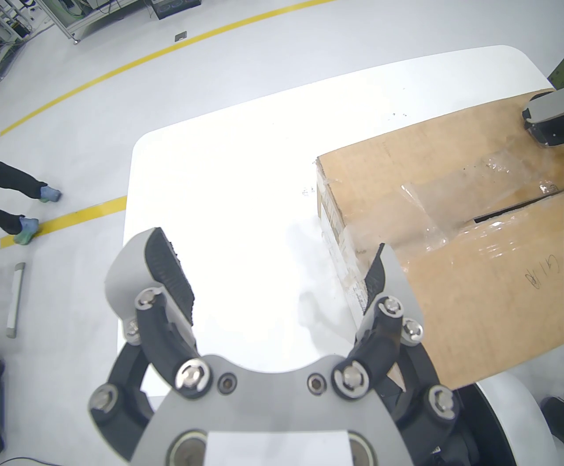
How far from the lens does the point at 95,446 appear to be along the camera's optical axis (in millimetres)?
875

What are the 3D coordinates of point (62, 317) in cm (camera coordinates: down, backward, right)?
(46.9, -112.1, -121.7)

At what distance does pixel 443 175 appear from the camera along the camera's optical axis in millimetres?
204

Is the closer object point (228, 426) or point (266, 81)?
point (228, 426)

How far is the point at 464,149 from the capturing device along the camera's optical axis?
20.7 cm

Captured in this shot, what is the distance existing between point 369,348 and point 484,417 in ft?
2.477

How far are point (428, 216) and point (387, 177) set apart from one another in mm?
54

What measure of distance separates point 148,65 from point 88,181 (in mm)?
1143

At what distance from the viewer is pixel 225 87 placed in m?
1.428

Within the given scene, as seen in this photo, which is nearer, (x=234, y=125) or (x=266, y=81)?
(x=234, y=125)

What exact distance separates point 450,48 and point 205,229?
74.10 inches

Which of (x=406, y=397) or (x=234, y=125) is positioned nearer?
(x=406, y=397)

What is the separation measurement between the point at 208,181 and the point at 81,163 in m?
1.701

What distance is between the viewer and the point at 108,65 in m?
1.844

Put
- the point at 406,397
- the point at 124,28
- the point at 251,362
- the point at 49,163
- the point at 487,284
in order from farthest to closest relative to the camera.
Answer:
the point at 124,28 > the point at 49,163 > the point at 251,362 > the point at 487,284 > the point at 406,397

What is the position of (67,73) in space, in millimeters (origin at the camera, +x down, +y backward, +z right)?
(-1726, -1989, -2210)

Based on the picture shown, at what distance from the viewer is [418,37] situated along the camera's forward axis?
1256mm

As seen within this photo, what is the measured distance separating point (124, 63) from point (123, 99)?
1.701ft

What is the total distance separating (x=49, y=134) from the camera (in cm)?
169.4

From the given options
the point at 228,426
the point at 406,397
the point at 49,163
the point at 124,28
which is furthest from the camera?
the point at 124,28

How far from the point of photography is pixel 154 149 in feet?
1.686

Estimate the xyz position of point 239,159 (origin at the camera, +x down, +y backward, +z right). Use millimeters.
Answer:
(-166, -457, -75)

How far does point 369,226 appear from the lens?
0.643 feet
